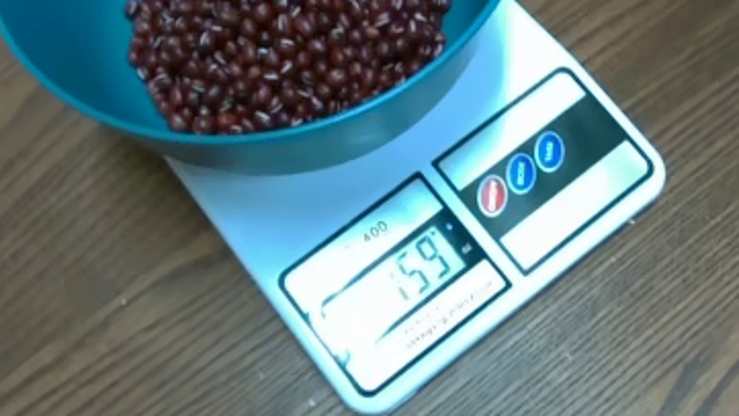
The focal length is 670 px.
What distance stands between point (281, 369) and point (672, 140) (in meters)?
0.18

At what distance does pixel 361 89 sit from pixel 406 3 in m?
0.04

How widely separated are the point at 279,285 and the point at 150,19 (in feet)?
0.36

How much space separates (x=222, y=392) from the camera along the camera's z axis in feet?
0.82

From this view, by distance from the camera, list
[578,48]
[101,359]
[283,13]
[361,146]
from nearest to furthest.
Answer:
[361,146] < [283,13] < [101,359] < [578,48]

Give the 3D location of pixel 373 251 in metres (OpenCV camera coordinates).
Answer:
(0.002, 0.016, 0.247)

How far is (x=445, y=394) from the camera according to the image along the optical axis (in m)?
0.24

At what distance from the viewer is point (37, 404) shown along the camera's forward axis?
25.5cm

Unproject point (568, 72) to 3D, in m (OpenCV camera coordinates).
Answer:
(0.079, -0.053, 0.264)

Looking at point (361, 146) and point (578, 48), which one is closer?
point (361, 146)

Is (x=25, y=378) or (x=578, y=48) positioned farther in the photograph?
(x=578, y=48)

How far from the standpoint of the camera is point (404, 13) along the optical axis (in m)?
0.24

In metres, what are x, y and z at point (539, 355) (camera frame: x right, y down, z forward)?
(0.064, 0.055, 0.245)

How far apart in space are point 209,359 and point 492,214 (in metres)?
0.12

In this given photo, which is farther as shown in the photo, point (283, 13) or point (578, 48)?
point (578, 48)

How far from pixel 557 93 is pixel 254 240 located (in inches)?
5.14

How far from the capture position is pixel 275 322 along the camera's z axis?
0.26m

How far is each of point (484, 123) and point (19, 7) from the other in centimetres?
16.1

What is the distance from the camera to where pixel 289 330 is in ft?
0.84

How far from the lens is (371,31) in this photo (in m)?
0.23

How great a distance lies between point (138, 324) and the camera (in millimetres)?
264

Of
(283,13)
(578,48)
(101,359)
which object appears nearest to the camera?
(283,13)

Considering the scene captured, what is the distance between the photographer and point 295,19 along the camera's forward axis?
0.769 feet
